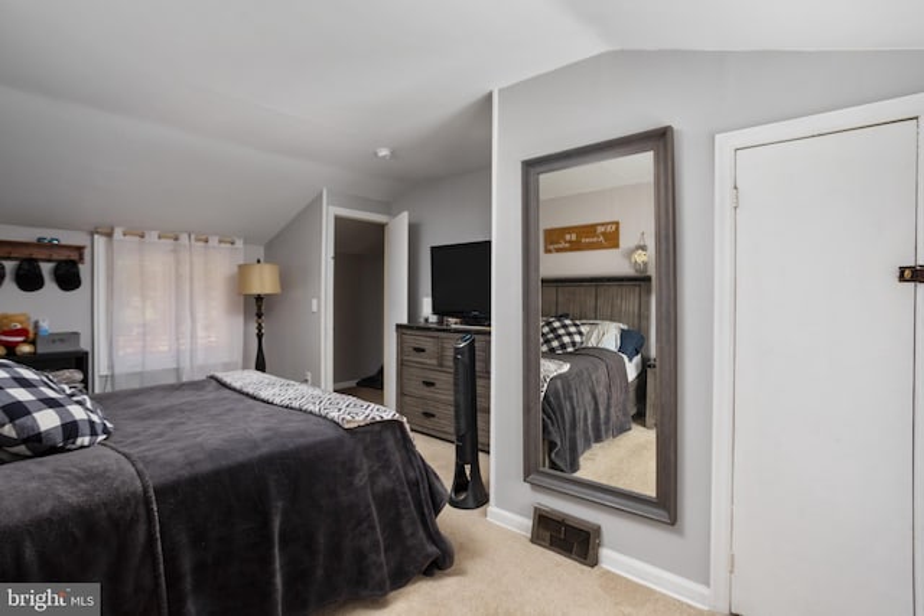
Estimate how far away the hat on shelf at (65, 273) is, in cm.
369.5
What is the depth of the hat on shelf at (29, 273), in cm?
352.9
